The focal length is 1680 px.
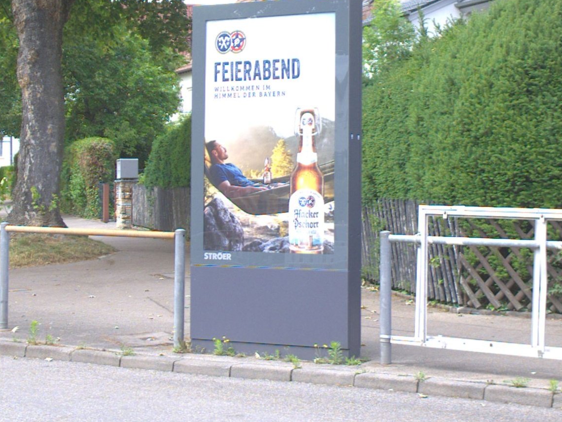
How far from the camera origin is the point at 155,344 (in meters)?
13.1

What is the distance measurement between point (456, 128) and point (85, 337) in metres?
3.87

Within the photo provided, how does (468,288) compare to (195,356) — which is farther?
(468,288)

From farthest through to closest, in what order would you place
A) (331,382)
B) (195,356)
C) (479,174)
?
(479,174) > (195,356) > (331,382)

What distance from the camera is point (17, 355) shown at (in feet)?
43.4

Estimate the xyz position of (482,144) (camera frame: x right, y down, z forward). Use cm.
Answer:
(174, -57, 1464)

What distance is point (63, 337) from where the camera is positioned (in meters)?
13.3

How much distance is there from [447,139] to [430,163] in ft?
2.40

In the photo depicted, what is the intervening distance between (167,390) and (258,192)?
5.99 ft

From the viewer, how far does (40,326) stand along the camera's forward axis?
13263mm

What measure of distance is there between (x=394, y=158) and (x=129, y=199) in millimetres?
25862

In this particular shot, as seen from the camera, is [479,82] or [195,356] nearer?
[195,356]

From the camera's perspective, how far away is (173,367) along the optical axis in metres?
12.2

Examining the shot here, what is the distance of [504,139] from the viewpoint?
1449 centimetres

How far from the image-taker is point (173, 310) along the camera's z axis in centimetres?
1561

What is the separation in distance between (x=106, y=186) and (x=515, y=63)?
30.2m

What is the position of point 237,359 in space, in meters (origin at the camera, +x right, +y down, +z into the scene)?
(-0.32, 1.07, 12.15)

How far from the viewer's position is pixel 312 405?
10.5 meters

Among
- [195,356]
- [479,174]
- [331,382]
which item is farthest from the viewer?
[479,174]

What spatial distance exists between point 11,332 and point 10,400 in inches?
131

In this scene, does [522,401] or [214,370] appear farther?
[214,370]

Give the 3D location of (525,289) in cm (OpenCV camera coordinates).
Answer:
(216, 69, 1495)

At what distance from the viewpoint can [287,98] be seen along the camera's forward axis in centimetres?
1219
